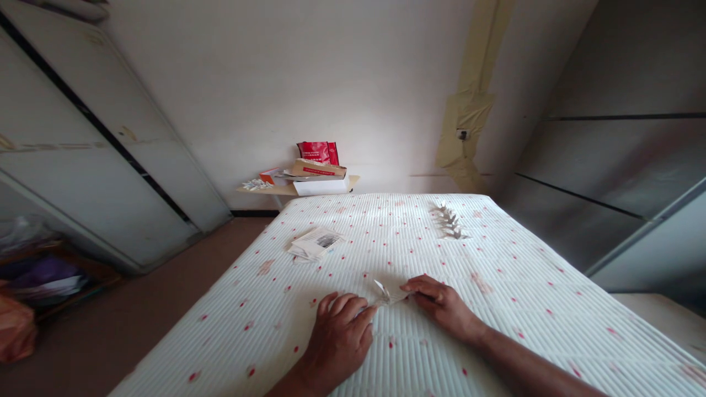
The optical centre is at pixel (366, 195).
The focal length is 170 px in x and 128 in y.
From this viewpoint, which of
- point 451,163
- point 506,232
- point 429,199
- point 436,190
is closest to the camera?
point 506,232

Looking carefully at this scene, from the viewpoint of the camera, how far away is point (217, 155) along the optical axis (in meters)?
1.448

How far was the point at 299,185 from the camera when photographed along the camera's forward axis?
960 mm

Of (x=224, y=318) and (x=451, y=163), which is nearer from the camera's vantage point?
(x=224, y=318)

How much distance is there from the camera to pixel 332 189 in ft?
3.199

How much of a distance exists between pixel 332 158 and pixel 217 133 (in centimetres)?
102.5

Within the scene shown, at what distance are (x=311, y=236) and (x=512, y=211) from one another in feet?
4.887

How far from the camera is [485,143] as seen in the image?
1.164 m

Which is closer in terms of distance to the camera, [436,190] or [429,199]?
[429,199]

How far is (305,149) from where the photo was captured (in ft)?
3.664

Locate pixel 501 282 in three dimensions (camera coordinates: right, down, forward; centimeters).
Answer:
(27.8, 23.8, 35.9)

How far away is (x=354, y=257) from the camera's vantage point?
45.1 centimetres

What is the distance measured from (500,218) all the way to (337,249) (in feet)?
1.765

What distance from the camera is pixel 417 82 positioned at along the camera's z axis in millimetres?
1092

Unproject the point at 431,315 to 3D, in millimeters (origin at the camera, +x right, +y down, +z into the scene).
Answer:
(99, 244, 266)

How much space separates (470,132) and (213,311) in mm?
1551

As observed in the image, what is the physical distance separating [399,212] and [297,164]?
65.9 cm

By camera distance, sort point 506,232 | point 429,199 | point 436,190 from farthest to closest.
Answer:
point 436,190, point 429,199, point 506,232

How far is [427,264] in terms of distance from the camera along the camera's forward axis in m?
0.413

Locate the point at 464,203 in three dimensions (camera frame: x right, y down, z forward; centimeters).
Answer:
(38.0, 3.5, 67.4)

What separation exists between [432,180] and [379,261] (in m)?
1.177

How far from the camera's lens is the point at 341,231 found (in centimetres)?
55.9

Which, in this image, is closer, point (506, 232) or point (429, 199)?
point (506, 232)
